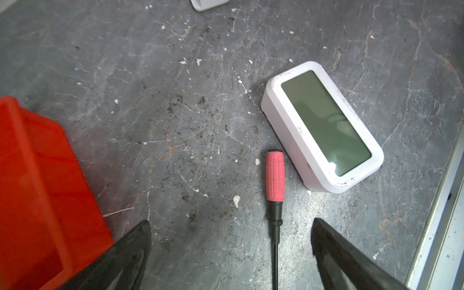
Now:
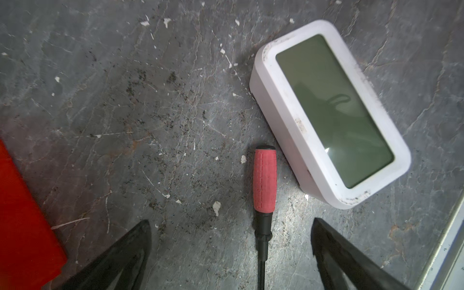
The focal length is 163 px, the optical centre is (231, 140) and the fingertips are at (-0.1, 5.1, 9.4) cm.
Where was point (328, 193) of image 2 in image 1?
[323, 179]
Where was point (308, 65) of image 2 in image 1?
[304, 91]
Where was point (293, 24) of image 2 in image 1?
[292, 62]
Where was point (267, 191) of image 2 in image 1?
[278, 184]
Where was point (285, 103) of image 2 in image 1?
[289, 116]
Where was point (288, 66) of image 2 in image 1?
[290, 91]
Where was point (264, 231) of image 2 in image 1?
[276, 217]
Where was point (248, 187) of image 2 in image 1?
[262, 184]
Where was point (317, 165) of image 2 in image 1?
[314, 159]
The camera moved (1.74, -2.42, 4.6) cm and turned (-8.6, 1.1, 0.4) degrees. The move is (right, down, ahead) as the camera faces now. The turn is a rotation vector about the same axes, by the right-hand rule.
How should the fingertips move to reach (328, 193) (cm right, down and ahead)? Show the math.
Same point in image 1: (323, 179)
Lens distortion: small
Corrected for the turn = (323, 179) rotated by (8.6, -1.1, -0.4) degrees = (317, 153)
Parallax in y = 153 - 193 = -40 px
Pixels from centre = 153 - 140 = 13 px
Depth = (focal length * move down - pixels from centre * move ahead) / parallax = (163 * (-2.42) - 13 * 4.6) / (-40) = (-394.46 - 59.8) / (-40) = -454.26 / (-40) = 11.4 cm
Right of the camera ~ 6.8 cm
Down from the camera ~ 3.5 cm
From the fingertips = (right, down, depth) - fingertips = (6.8, 3.5, 11.4) - (-0.1, 5.1, 9.4) = (6.9, -1.6, 2.0) cm
Would closing now pinch that exact spot? no
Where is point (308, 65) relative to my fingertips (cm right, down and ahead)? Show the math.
Same point in image 1: (304, 91)
Lens distortion: small
Corrected for the turn = (304, 91) rotated by (8.6, -1.1, -0.4) degrees = (304, 63)
Parallax in x = 304 - 308 = -4 px, too small to triangulate
Estimated depth ~ 12.3 cm
Right of the camera ~ 5.9 cm
Down from the camera ~ -5.3 cm
From the fingertips = (right, down, depth) - fingertips = (5.9, -5.3, 12.3) - (-0.1, 5.1, 9.4) = (6.0, -10.4, 2.9) cm
Would closing now pinch that exact spot? no
